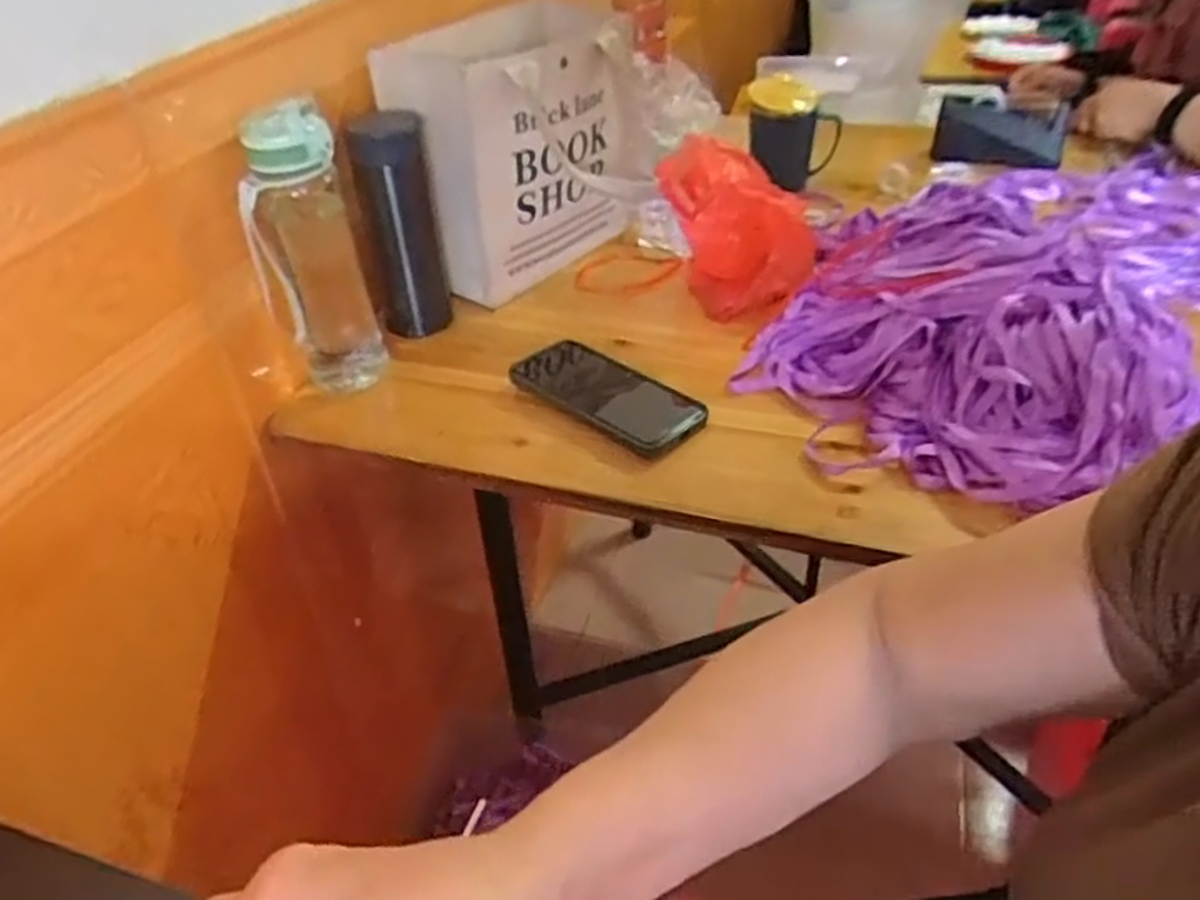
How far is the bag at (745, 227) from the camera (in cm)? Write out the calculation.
Endpoints: (699, 134), (754, 314)
Physical size ≈ 17.5 cm
Apparent size = √((754 − 699)² + (314 − 134)²) = 188 px
Focal length ≈ 880 px
Depth = focal length × physical size / apparent size = 880 × 17.5 / 188 = 81.9 cm
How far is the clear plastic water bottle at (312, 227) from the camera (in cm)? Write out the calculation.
Endpoints: (271, 104), (342, 391)
Physical size ≈ 23.8 cm
Apparent size = √((342 − 271)² + (391 − 104)²) = 296 px
Depth = focal length × physical size / apparent size = 880 × 23.8 / 296 = 70.8 cm
